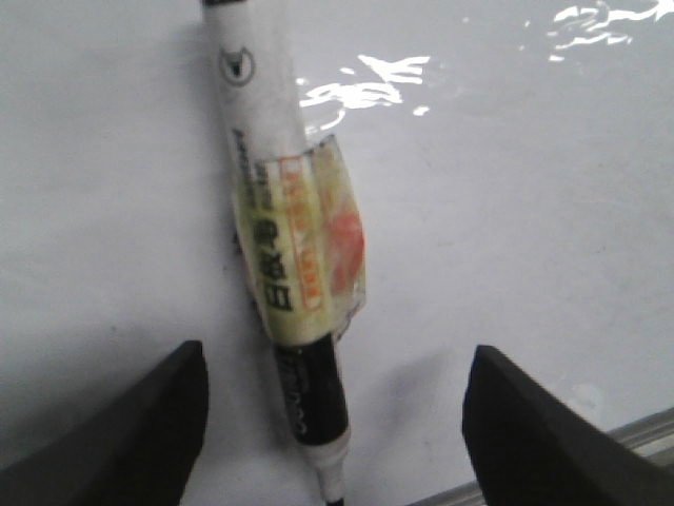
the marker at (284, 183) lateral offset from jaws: 0.01 m to the left.
